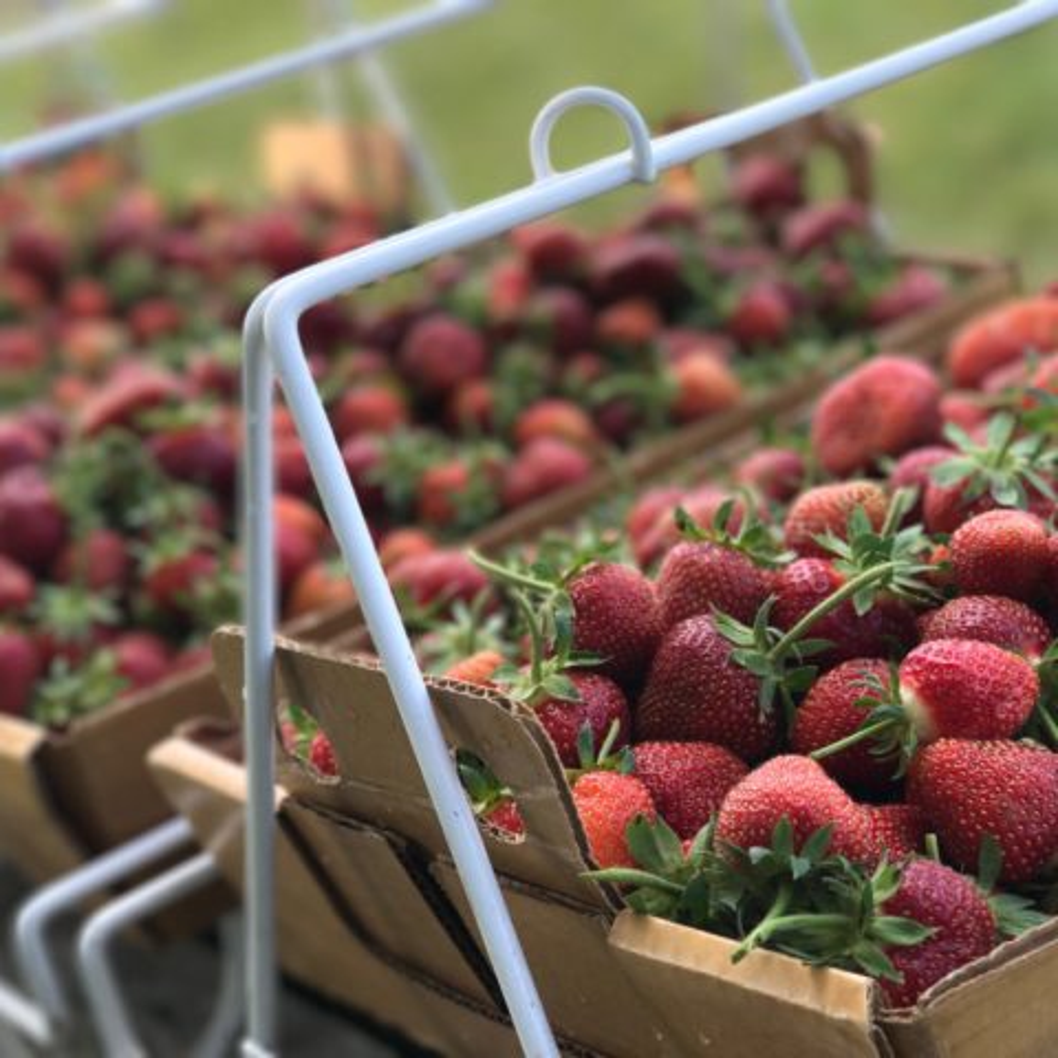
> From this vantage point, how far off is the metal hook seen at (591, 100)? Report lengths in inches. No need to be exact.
about 27 inches
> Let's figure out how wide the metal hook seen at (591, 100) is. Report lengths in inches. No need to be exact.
about 1 inch
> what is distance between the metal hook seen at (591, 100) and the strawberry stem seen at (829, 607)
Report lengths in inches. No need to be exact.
about 6 inches
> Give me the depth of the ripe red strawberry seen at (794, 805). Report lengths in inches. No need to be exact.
about 26 inches
